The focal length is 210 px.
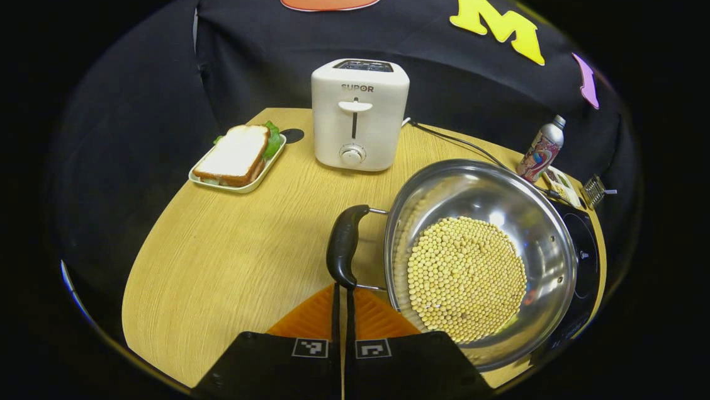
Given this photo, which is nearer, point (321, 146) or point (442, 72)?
point (321, 146)

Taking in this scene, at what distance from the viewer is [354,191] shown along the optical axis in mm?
269

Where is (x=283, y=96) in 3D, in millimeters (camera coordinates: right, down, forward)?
(-193, -325, 461)

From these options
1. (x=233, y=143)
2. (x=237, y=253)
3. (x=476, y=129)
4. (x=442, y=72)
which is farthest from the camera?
(x=476, y=129)

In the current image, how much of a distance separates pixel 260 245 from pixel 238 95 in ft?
1.724

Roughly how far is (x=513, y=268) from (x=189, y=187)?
1.630ft

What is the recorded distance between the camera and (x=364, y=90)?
189mm

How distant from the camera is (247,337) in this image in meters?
0.060

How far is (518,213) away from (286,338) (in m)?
0.305

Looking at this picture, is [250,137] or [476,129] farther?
[476,129]

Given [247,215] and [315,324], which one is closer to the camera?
[315,324]

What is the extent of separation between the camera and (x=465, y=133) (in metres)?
0.500

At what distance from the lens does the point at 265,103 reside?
47.6cm

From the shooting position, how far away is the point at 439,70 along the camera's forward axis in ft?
1.248

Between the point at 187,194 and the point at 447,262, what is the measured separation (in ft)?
1.245

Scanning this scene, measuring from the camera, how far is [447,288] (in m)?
0.178

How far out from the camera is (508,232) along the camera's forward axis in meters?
0.221

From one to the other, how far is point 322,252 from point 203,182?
0.712 feet

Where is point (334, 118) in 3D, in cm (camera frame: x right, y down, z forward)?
(-2.4, -11.2, 22.3)

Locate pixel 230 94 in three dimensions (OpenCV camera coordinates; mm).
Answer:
(-363, -355, 434)

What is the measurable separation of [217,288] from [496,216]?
363mm

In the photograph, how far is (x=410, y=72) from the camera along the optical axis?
0.401 metres

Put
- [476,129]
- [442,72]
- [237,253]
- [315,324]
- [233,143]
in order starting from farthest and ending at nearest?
[476,129]
[442,72]
[233,143]
[237,253]
[315,324]
